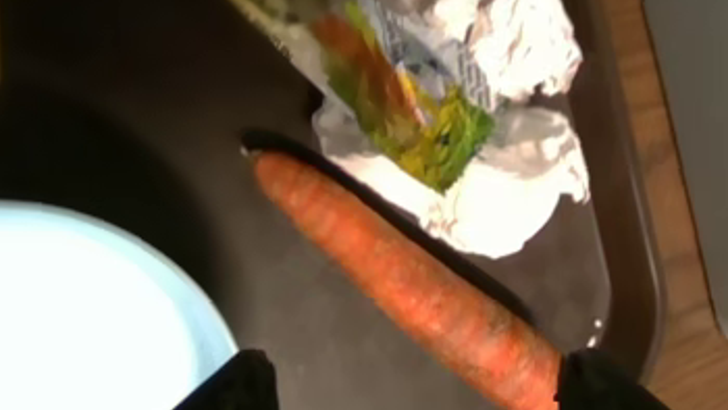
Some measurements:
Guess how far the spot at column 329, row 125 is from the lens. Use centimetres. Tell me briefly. Around 21.0 centimetres.
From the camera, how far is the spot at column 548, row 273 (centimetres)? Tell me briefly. I'd estimate 24.8 centimetres.
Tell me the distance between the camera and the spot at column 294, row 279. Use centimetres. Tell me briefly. Roughly 22.3 centimetres.
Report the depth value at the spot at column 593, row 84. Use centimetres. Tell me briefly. About 23.6 centimetres from the camera.
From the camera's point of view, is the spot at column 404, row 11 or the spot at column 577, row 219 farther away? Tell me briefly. The spot at column 577, row 219 is further away.
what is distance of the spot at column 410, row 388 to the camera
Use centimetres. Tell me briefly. It's about 23.7 centimetres away.
